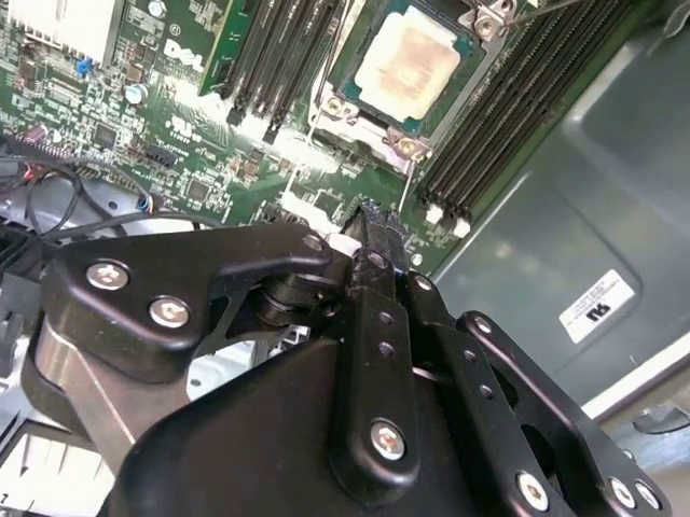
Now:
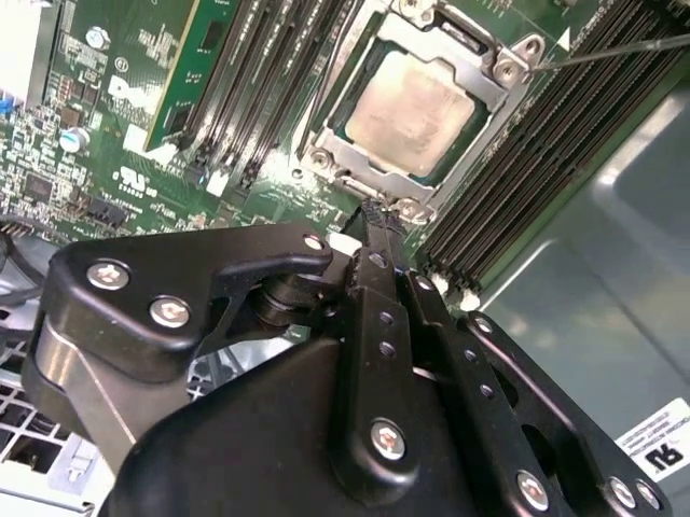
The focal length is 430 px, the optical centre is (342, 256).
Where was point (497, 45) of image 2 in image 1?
[477, 5]
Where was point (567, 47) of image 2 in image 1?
[536, 5]
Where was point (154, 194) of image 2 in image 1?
[199, 139]
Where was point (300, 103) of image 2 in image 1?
[318, 59]
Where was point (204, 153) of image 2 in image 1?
[241, 101]
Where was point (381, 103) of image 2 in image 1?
[383, 57]
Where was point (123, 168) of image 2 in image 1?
[174, 118]
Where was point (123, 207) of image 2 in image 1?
[173, 151]
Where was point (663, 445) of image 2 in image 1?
[598, 304]
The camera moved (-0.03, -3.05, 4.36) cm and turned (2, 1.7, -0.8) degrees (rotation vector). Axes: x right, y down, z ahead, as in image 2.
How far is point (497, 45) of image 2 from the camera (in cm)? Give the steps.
Same point in image 1: (477, 5)
Lens distortion: small
Without the rotation = (477, 5) rotated by (-2, -1.7, 0.8) degrees = (464, 29)
Disparity in x = 464 − 497 = -33 px
Pixels from centre = 464 − 342 = 122 px
Depth = (focal length × move right − pixels from centre × move ahead) ÷ disparity = (430 × (-0.03) − 122 × 4.36) ÷ (-33) = (-12.9 − 531.92) ÷ (-33) = -544.82 ÷ (-33) = 16.5 cm
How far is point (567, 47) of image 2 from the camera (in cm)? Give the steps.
Same point in image 1: (536, 5)
Lens distortion: small
Without the rotation = (536, 5) rotated by (-2, -1.7, 0.8) degrees = (521, 30)
Disparity in x = 521 − 567 = -46 px
Pixels from centre = 521 − 342 = 179 px
Depth = (focal length × move right − pixels from centre × move ahead) ÷ disparity = (430 × (-0.03) − 179 × 4.36) ÷ (-46) = (-12.9 − 780.44) ÷ (-46) = -793.34 ÷ (-46) = 17.2 cm
